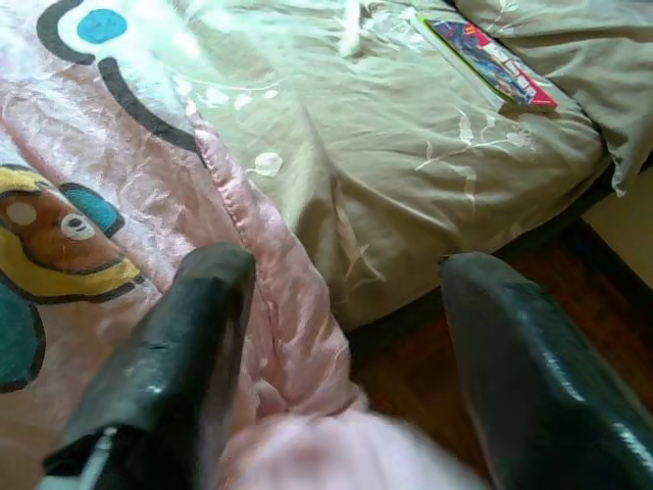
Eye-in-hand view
Question: Could you estimate how far the flat colourful book at (491, 61) is from the camera? Report lengths in mm. Reply in plain English.
Answer: 639 mm from the camera.

Question: I'd like to know the distance between the beige bedsheet at (409, 153) and the surface at (334, 85). Report lengths in mm. Reply in plain English.
Answer: Around 109 mm, point to point.

Question: Depth estimate for the surface at (67, 266), please. Report lengths in mm. Reply in plain English.
Answer: Looks like 190 mm.

Question: Range to the surface at (215, 204)? Report lengths in mm. Reply in plain English.
Answer: Its depth is about 265 mm.

Question: Looking at this photo, is the surface at (167, 260) farther from the camera than the beige bedsheet at (409, 153)? True or false?
Answer: False.

Question: depth from camera for the surface at (248, 167)
Report lengths in mm. Reply in plain English.
Answer: Roughly 296 mm from the viewpoint.

Question: How far away does the surface at (458, 214) sit from the point where this was shot? Report lengths in mm. Reply in plain English.
Answer: 458 mm.

Question: Check which of the surface at (458, 333) and the surface at (334, 85) is farther from the camera. Reply in plain English.
Answer: It would be the surface at (334, 85).

